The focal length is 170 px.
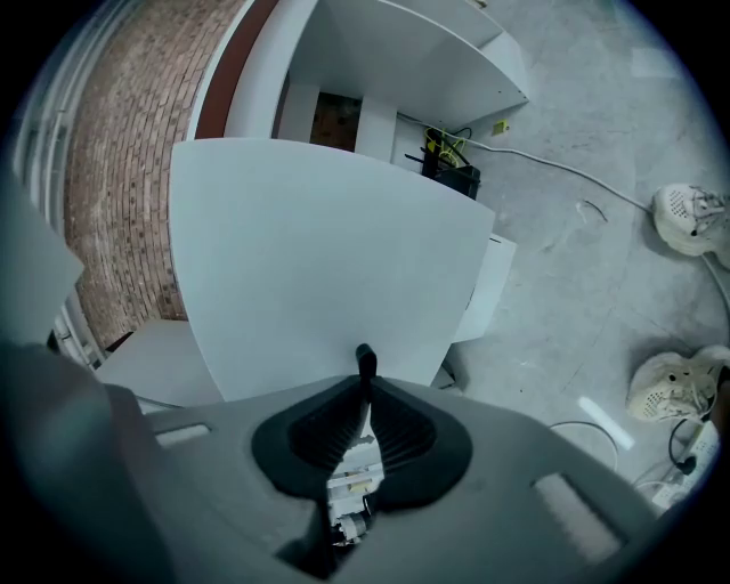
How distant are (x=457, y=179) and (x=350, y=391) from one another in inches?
31.39

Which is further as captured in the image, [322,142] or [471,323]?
[322,142]

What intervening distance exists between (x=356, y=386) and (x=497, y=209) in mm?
691

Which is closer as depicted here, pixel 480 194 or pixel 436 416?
pixel 436 416

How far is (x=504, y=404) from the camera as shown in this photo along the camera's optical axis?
42.2 centimetres

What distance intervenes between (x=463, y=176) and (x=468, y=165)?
0.093m

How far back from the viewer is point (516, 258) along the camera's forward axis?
1.410 feet

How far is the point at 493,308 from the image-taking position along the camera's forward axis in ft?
1.641

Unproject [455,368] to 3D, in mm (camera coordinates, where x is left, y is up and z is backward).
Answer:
(-391, -317, -648)

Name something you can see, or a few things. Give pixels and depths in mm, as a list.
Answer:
- small dark handle (366, 362): 102 mm

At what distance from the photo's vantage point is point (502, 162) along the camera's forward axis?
414mm

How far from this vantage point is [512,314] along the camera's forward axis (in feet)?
1.453

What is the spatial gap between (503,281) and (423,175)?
606 millimetres

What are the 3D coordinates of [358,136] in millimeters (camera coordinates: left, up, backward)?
(17, 611, -534)

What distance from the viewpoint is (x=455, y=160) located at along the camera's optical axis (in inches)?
22.78

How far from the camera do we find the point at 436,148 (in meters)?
0.669

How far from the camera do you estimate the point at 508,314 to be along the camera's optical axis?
0.457 meters

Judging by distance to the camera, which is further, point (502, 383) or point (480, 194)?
point (480, 194)
